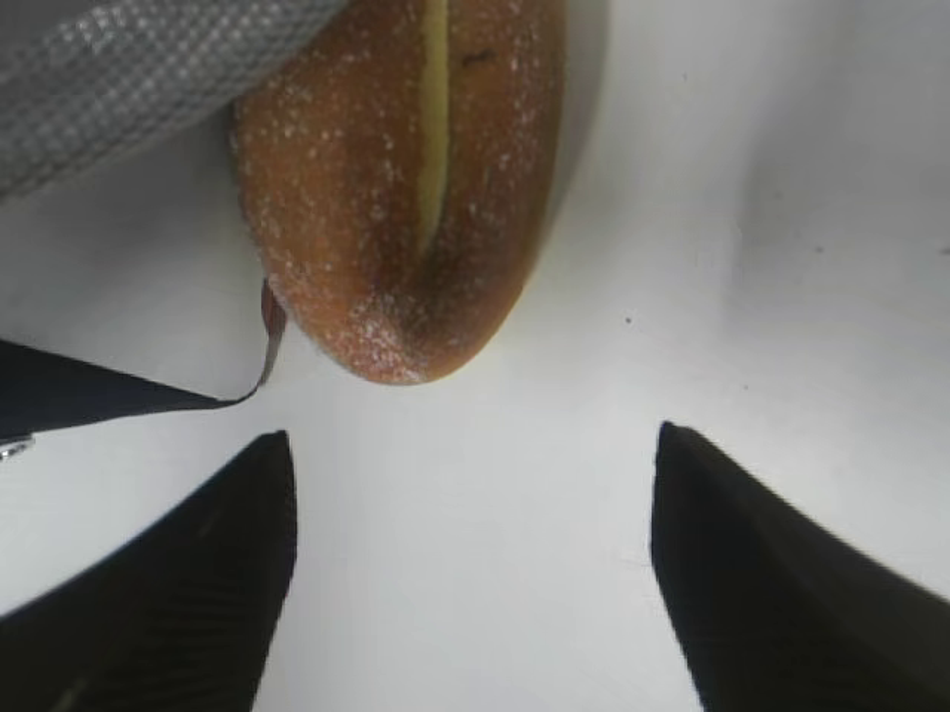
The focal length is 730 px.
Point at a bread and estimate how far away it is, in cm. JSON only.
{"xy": [403, 178], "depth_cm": 13.1}
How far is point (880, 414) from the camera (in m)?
0.158
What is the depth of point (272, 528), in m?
0.106
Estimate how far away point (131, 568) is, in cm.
7.9
